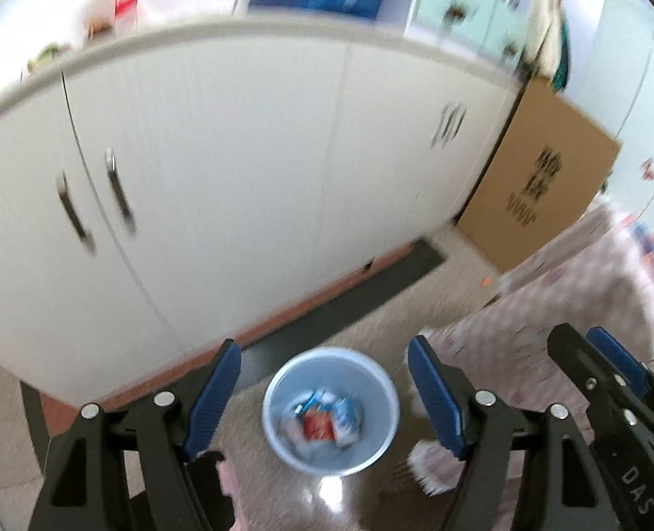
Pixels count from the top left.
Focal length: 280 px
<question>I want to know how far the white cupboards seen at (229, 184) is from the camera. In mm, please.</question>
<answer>385 mm.</answer>
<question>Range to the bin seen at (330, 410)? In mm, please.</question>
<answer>623 mm.</answer>
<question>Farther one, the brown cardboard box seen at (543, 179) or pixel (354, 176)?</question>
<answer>The brown cardboard box seen at (543, 179).</answer>
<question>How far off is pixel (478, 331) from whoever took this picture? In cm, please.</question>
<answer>34.2 cm.</answer>
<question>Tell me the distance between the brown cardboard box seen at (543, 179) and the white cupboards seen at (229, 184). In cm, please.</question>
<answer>108.8 cm.</answer>
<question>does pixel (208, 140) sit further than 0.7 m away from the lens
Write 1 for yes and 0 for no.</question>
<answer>0</answer>
